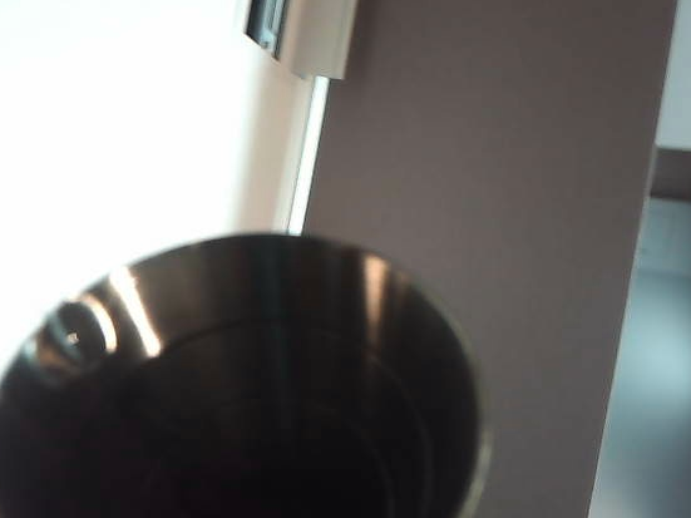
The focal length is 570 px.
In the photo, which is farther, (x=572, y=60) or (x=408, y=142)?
(x=408, y=142)

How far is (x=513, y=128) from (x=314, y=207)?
216mm

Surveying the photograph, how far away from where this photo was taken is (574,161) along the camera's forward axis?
1.657 ft

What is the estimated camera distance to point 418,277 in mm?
556

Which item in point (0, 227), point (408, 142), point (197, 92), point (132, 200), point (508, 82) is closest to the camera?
point (0, 227)

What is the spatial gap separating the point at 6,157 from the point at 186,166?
154 millimetres

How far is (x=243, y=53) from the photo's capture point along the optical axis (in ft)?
1.677

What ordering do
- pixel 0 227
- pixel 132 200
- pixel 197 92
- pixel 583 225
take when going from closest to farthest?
pixel 0 227
pixel 132 200
pixel 197 92
pixel 583 225

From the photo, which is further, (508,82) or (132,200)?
(508,82)

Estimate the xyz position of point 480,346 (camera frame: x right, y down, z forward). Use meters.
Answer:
(0.125, 0.081, 0.527)

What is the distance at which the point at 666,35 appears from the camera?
48.3cm

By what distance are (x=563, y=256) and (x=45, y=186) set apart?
0.408 m

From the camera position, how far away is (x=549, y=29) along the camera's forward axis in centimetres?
52.2

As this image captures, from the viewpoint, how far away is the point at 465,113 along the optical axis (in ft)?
1.798

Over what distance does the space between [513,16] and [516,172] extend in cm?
14.8

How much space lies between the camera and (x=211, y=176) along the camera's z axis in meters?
0.496

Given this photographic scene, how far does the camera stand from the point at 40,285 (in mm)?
359

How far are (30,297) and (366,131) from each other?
14.01 inches

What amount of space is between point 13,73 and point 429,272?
37.2cm

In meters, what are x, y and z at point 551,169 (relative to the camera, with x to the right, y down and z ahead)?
(0.185, -0.080, 0.513)

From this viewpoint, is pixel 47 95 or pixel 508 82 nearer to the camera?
pixel 47 95

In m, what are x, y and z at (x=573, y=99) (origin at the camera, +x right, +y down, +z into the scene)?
(0.203, -0.142, 0.509)

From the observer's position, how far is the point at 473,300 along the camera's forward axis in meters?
0.533
